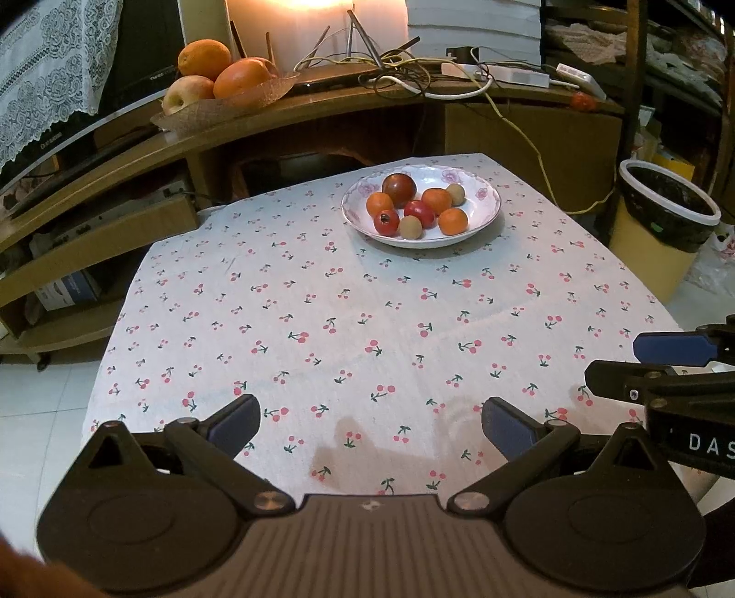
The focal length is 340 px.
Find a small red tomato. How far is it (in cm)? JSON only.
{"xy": [417, 208], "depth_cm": 35.8}
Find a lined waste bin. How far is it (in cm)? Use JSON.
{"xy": [644, 225], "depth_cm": 49.1}
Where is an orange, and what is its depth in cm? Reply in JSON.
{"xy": [453, 221], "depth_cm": 34.0}
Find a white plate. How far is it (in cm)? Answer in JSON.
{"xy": [481, 206], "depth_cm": 37.4}
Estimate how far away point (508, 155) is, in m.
0.536
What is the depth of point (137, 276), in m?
0.388
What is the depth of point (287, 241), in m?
0.395
